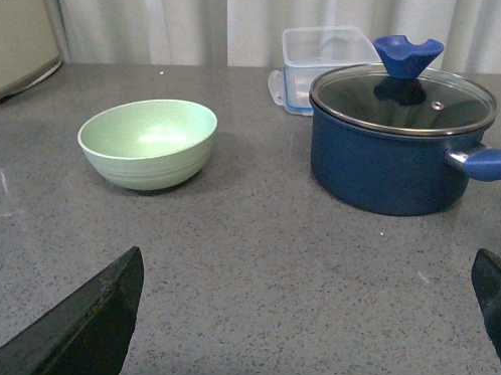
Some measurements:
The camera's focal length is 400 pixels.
By how much should the gripper move forward to bring its tips level with the green bowl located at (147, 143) in millimetres? -> About 324mm
By how much should the gripper move forward to bring its tips level with the dark navy pot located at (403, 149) in millimetres? -> About 205mm
If I wanted my jaws lined up with the green bowl, how far would I slide sideways in millimetres? -> Left 143mm
Would you say the dark navy pot is left or right of the gripper? -> Right
